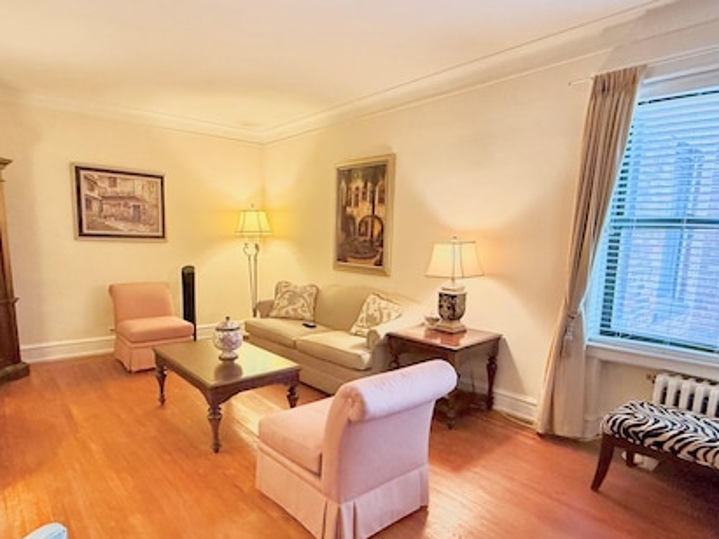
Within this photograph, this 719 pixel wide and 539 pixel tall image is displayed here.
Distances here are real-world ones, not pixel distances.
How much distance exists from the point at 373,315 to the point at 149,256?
9.25 ft

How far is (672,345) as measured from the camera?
9.10ft

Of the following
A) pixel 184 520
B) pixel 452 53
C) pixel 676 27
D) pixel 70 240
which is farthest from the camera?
pixel 70 240

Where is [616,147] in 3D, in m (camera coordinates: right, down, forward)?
(1.53, -0.71, 2.81)

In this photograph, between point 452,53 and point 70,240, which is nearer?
point 452,53

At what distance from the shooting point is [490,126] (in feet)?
11.5

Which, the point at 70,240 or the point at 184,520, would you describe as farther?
the point at 70,240

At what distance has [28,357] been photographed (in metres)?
4.31

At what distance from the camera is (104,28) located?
2923 millimetres

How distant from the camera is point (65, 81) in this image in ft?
12.8

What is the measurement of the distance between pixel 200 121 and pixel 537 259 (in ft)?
13.1

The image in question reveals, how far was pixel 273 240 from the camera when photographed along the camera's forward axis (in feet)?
19.1

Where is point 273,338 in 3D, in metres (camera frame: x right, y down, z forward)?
(-0.82, 0.68, 4.16)

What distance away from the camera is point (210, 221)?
549 centimetres

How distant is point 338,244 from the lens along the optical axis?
483 cm

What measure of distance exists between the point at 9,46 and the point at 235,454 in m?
3.21

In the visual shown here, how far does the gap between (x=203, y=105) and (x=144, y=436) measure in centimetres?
327

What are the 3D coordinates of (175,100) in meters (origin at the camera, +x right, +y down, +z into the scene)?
(-1.81, -1.62, 4.46)

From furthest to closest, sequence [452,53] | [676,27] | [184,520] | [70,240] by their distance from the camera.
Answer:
1. [70,240]
2. [452,53]
3. [676,27]
4. [184,520]

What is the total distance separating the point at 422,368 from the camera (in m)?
2.02

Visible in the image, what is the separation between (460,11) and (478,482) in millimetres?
2691

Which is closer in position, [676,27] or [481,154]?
[676,27]

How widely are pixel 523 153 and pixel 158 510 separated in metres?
3.22
